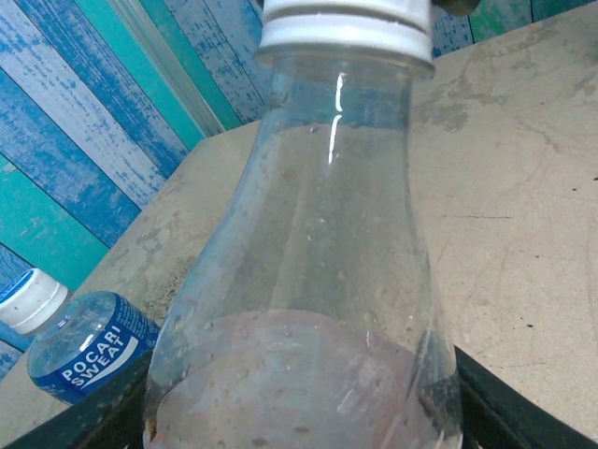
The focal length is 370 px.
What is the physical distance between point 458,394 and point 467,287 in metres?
0.201

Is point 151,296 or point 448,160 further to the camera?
point 151,296

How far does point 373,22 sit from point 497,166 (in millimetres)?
304

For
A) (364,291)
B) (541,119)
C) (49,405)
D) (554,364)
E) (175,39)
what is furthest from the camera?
(175,39)

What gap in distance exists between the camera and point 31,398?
0.397m

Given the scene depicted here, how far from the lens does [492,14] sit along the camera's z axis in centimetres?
54.5

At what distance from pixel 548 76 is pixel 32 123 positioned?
692 mm

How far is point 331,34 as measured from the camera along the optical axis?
0.212 feet

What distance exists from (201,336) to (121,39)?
2.640 ft

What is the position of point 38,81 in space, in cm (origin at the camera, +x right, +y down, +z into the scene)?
(-41.0, -22.4, 56.5)

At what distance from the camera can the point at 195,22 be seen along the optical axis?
2.279 ft

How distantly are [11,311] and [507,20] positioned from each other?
68.3 cm

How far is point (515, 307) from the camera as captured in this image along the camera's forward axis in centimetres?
22.5

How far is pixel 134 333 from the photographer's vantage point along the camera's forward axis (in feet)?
0.710

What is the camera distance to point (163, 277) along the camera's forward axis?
0.454 m

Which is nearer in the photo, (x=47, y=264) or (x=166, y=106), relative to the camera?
(x=47, y=264)

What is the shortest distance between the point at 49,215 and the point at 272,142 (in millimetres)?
606

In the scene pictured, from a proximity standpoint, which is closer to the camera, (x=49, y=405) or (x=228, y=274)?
(x=228, y=274)

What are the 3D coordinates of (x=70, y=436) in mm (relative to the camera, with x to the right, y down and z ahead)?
(-34, 31, 53)

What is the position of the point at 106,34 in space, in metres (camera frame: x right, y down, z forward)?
(-0.362, -0.355, 0.672)

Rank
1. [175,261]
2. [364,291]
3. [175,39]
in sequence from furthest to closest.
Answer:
[175,39], [175,261], [364,291]

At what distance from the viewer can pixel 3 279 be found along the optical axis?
1.605ft

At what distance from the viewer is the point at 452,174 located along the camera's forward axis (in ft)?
1.123
